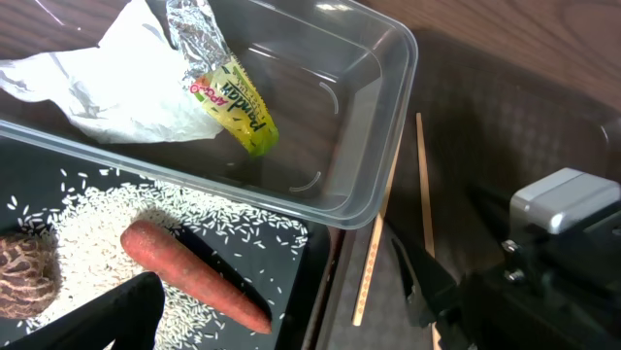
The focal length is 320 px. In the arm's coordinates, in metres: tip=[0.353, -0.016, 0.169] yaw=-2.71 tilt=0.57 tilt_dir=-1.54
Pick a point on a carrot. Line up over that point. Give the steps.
Carrot: pixel (162, 256)
Spot straight below the gripper: (261, 228)
Gap right in the image ≈ -0.071 m
Gap up in the image ≈ -0.016 m
Image right, in the arm's axes = (cos(yaw), sin(yaw)) = (cos(-2.71), sin(-2.71)) = (-0.908, -0.418)
Image up, in the arm's axes = (-sin(yaw), cos(yaw)) = (0.418, -0.908)
Move = gap right × image right + gap up × image up = -0.071 × (-0.908, -0.418) + (-0.016) × (0.418, -0.908) = (0.058, 0.044) m
Goal = tip + move = (0.353, -0.016) + (0.058, 0.044) = (0.411, 0.028) m
Length of the move = √(0.058² + 0.044²) = 0.073 m
Lined up before the move (within 0.02 m)? 0.073 ≥ 0.02, so no
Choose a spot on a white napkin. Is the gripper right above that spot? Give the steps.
White napkin: pixel (111, 83)
Spot straight below the gripper: (261, 228)
Gap right in the image ≈ -0.114 m
Gap up in the image ≈ 0.110 m
Image right, in the arm's axes = (cos(yaw), sin(yaw)) = (cos(-2.71), sin(-2.71)) = (-0.908, -0.418)
Image up, in the arm's axes = (-sin(yaw), cos(yaw)) = (0.418, -0.908)
Move = gap right × image right + gap up × image up = -0.114 × (-0.908, -0.418) + 0.110 × (0.418, -0.908) = (0.149, -0.052) m
Goal = tip + move = (0.353, -0.016) + (0.149, -0.052) = (0.502, -0.068) m
Length of the move = √(0.149² + (-0.052)²) = 0.158 m
Lined up (within 0.02 m)? 0.158 ≥ 0.02, so no
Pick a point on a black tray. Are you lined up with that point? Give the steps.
Black tray: pixel (31, 175)
Spot straight below the gripper: (261, 228)
Gap right in the image ≈ -0.168 m
Gap up in the image ≈ 0.041 m
Image right, in the arm's axes = (cos(yaw), sin(yaw)) = (cos(-2.71), sin(-2.71)) = (-0.908, -0.418)
Image up, in the arm's axes = (-sin(yaw), cos(yaw)) = (0.418, -0.908)
Move = gap right × image right + gap up × image up = -0.168 × (-0.908, -0.418) + 0.041 × (0.418, -0.908) = (0.170, 0.033) m
Goal = tip + move = (0.353, -0.016) + (0.170, 0.033) = (0.523, 0.017) m
Length of the move = √(0.170² + 0.033²) = 0.173 m
Lined up (within 0.02 m)? 0.173 ≥ 0.02, so no
